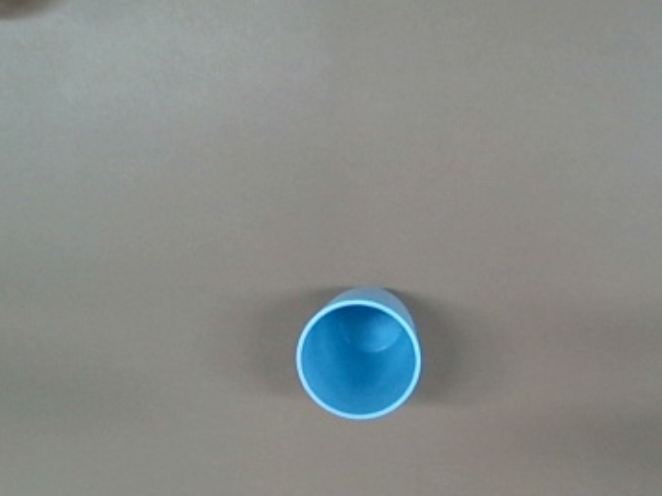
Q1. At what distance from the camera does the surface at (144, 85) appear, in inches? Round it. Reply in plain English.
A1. Measured from the camera, the surface at (144, 85) is 22 in away.

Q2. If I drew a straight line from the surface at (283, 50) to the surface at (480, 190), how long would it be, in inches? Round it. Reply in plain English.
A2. The segment joining the surface at (283, 50) and the surface at (480, 190) has a length of 7 in.

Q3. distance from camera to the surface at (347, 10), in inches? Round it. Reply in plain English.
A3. From where the picture was taken, the surface at (347, 10) is about 20 in away.

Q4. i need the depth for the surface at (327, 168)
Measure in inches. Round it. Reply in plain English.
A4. The estimated depth of the surface at (327, 168) from the camera is 21 in.

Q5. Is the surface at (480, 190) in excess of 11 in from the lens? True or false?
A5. true

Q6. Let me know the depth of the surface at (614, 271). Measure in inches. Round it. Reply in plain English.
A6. Looking through the camera, the surface at (614, 271) is about 20 in away.

